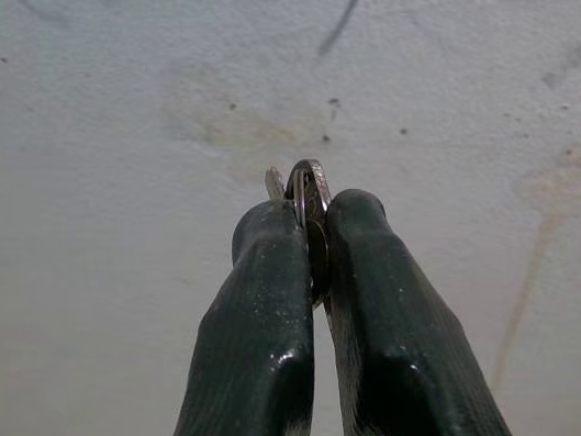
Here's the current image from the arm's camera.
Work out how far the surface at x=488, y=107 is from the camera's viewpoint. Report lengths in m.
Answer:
0.282
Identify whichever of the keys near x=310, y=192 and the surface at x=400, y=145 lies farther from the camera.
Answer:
surface at x=400, y=145
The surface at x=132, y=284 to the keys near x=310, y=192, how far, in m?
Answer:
0.292
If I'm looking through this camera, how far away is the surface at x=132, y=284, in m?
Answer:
0.355
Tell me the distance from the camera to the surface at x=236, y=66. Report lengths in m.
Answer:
0.277
